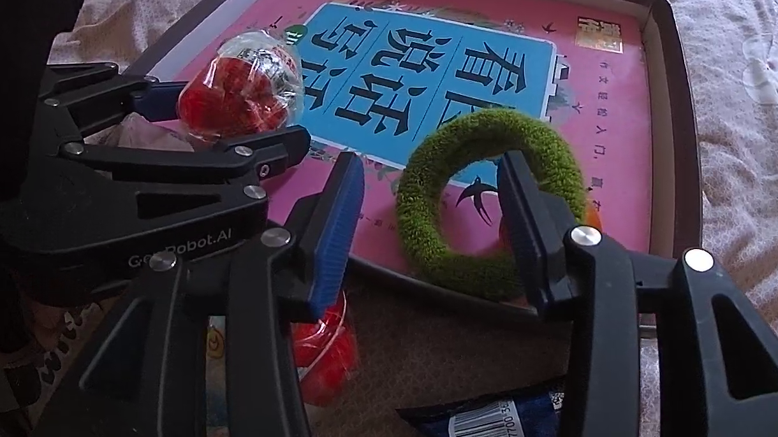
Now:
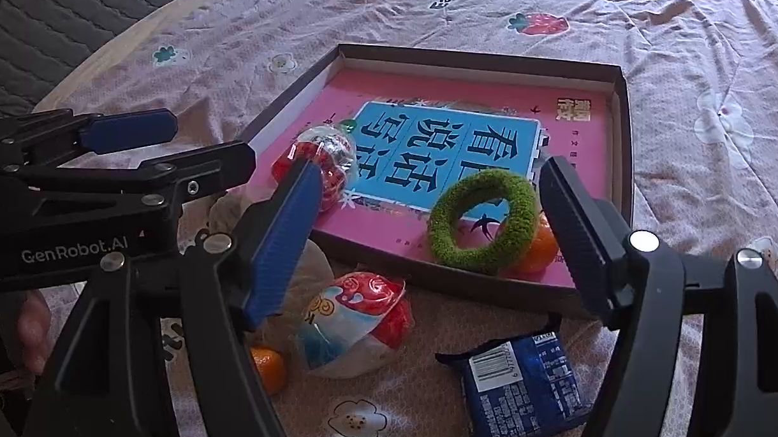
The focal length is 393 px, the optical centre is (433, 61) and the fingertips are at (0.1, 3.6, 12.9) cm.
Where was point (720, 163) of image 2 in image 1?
out of view
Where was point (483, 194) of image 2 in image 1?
[482, 149]
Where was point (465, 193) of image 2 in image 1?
[454, 148]
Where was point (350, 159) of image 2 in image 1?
[295, 86]
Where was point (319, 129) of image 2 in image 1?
[252, 38]
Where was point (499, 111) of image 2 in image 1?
[501, 26]
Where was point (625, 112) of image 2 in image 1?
[672, 43]
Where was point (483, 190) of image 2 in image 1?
[481, 144]
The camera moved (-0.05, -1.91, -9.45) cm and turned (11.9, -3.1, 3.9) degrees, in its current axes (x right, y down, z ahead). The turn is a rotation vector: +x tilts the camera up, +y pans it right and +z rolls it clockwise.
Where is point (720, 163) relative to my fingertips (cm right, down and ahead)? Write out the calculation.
In image 1: out of view, so can't triangulate
Depth by eye ≈ 24.1 cm
Right of the camera ≈ 22.7 cm
Down from the camera ≈ 8.0 cm
Offset = (right, down, depth) − fingertips = (22.7, 8.0, 24.1) − (0.1, 3.6, 12.9) = (22.6, 4.4, 11.2) cm
Would closing now pinch that exact spot? no
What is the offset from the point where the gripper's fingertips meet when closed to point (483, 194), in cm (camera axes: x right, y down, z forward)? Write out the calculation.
In image 1: (482, 149)
Lens distortion: too large to triangulate
Depth by eye ≈ 23.9 cm
Right of the camera ≈ 3.2 cm
Down from the camera ≈ 8.5 cm
Offset = (right, down, depth) − fingertips = (3.2, 8.5, 23.9) − (0.1, 3.6, 12.9) = (3.1, 4.9, 11.0) cm
Would closing now pinch that exact spot? no
